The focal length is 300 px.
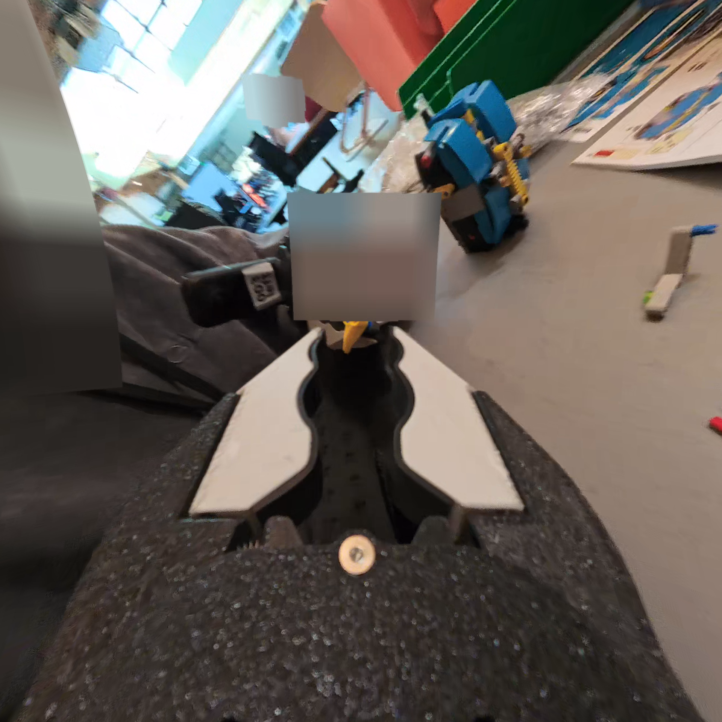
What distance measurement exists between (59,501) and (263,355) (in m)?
0.205

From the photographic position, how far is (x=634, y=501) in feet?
0.457

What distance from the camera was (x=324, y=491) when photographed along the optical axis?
0.787 feet

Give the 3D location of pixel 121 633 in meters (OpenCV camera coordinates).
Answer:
(-0.034, 0.039, 0.043)

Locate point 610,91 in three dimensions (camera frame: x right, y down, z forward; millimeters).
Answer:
(253, -273, 307)

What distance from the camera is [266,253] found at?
0.434 meters

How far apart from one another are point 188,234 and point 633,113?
49.0 centimetres

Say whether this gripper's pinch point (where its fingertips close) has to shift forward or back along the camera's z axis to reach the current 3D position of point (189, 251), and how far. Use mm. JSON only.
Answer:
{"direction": "forward", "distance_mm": 224}

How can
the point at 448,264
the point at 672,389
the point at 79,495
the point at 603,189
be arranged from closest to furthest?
1. the point at 672,389
2. the point at 79,495
3. the point at 603,189
4. the point at 448,264

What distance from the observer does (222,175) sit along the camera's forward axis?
4.643m

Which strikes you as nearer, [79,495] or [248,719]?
[248,719]

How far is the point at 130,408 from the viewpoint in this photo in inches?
10.08

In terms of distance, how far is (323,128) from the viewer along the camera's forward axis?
2484mm

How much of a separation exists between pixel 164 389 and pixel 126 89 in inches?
248.50

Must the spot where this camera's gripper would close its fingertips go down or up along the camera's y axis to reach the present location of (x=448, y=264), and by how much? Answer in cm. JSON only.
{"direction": "up", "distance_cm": 9.1}

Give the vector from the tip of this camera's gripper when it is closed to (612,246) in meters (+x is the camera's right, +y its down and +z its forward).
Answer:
(0.179, -0.066, 0.063)

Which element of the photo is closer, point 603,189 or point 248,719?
point 248,719

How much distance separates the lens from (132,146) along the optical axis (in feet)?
15.145

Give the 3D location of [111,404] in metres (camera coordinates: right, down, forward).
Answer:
(-0.205, 0.035, 0.249)

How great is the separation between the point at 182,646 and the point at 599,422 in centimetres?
19.7

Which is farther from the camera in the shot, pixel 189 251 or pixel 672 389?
pixel 189 251

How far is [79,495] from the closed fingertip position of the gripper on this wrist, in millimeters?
210

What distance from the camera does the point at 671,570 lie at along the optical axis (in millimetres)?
122

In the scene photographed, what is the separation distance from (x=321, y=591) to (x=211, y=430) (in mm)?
50

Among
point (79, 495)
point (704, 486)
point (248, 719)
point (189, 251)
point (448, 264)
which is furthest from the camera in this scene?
point (189, 251)

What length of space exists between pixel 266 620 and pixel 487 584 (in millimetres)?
34

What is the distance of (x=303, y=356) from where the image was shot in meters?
0.110
